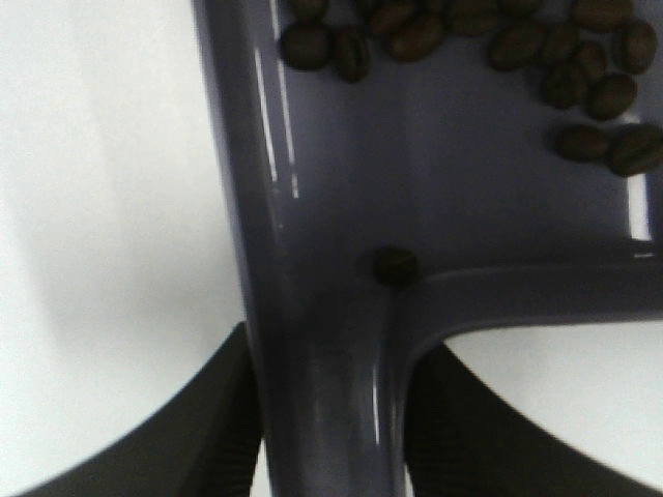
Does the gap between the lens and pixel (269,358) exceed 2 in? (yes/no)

yes

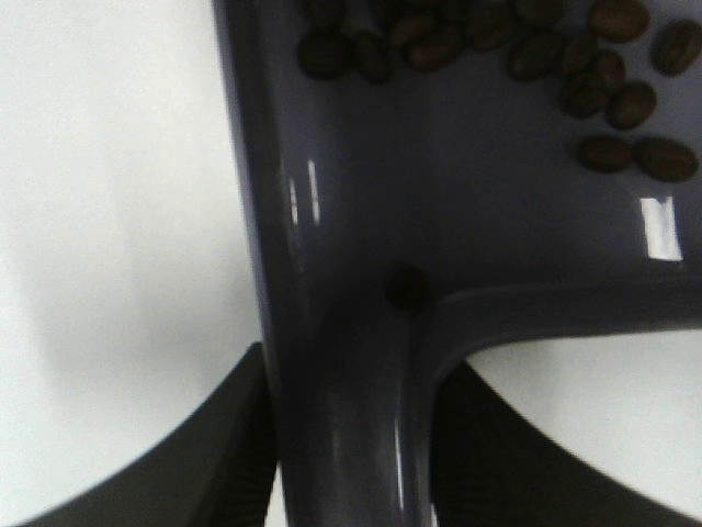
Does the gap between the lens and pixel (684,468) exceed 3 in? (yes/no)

yes

